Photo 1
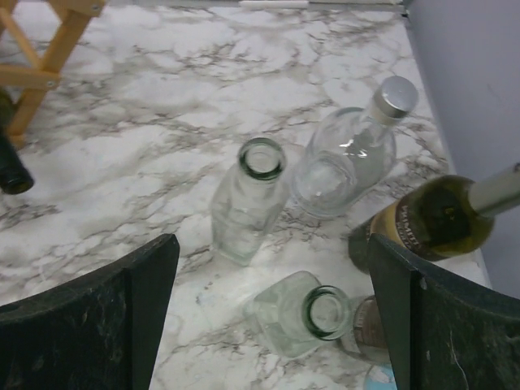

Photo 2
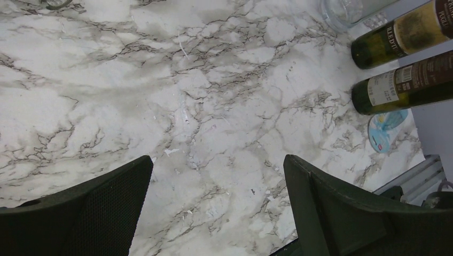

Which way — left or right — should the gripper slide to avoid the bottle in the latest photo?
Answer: Left.
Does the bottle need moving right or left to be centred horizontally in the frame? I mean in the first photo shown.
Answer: Left.
